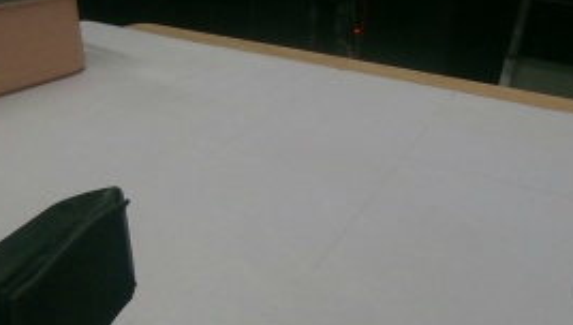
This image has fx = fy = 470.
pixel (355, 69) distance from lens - 0.535 m
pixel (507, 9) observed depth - 1.489 m
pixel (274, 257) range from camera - 0.234 m
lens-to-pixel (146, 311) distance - 0.203 m
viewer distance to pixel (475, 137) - 0.352 m
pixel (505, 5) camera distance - 1.488 m
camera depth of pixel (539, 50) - 1.511 m
